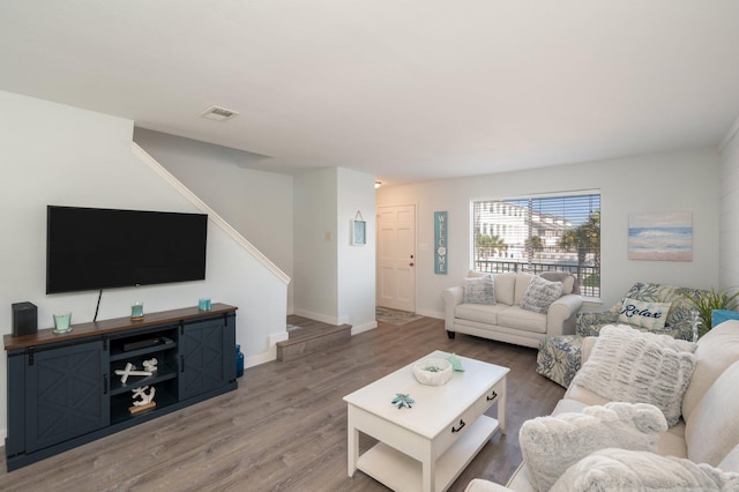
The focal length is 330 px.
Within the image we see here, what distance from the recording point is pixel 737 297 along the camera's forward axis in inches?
116

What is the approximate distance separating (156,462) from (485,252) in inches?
195

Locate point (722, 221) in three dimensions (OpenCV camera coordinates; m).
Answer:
(3.74, -0.26, 3.47)

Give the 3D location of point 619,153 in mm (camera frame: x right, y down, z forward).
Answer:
(3001, -1116, 3920)

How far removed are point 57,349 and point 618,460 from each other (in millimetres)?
3063

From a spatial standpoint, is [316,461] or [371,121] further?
[371,121]

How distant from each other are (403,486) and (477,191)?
454 cm

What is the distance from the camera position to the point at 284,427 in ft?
8.19

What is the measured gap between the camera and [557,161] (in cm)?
434

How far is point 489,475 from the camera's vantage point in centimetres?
197

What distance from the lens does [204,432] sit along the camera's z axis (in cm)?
243

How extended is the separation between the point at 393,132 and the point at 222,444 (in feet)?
9.56

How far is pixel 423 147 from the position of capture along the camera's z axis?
12.0ft

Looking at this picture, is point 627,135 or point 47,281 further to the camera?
point 627,135

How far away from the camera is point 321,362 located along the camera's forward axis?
3.80 m

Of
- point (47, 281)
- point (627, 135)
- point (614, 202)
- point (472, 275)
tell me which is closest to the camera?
point (47, 281)

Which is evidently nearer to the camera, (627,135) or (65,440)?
(65,440)

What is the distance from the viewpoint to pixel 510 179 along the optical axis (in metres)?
5.10

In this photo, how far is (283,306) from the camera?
4012mm

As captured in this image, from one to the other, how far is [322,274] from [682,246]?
4548mm

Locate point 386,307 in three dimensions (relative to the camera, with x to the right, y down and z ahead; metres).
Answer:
(0.34, 1.25, 6.63)

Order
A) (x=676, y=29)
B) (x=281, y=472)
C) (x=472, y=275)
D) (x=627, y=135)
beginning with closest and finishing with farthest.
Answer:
(x=676, y=29) < (x=281, y=472) < (x=627, y=135) < (x=472, y=275)

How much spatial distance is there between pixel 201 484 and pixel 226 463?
201 mm
